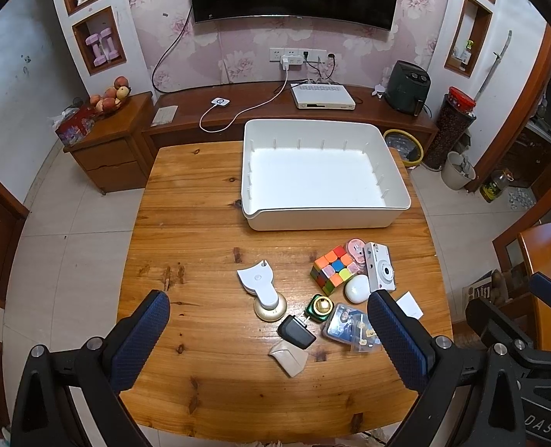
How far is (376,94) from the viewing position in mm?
1195

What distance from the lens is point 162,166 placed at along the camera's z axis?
1.652 ft

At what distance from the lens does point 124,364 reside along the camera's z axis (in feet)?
0.201

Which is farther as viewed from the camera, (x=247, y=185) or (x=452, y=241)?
(x=452, y=241)

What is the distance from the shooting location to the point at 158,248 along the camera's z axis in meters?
0.401

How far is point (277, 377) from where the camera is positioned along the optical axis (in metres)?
0.304

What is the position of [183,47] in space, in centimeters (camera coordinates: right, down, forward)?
(-48.2, -95.1, 95.0)

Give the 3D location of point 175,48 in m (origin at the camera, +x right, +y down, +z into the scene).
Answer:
(-0.527, -0.952, 0.944)

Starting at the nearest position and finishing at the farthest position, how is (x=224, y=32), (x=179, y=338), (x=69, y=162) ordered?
(x=179, y=338) < (x=224, y=32) < (x=69, y=162)

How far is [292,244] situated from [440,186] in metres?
1.445

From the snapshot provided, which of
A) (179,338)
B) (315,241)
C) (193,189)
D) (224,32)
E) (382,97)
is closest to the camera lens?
(179,338)

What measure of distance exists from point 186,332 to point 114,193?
1.298 metres

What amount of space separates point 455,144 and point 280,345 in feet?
5.624

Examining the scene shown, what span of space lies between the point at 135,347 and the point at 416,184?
159.5 centimetres

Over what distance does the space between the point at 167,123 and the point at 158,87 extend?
15.05 inches

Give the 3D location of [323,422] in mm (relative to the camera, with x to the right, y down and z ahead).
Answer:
(77, 304, 264)

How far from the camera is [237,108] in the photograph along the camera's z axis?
107.0 centimetres

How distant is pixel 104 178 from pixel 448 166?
7.079 feet

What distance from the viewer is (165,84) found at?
1135 mm

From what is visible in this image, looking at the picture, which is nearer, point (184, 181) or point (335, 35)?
point (184, 181)

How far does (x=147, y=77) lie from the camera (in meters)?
0.992

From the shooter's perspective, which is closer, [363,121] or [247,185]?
[247,185]

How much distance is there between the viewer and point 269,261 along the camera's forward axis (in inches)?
15.68
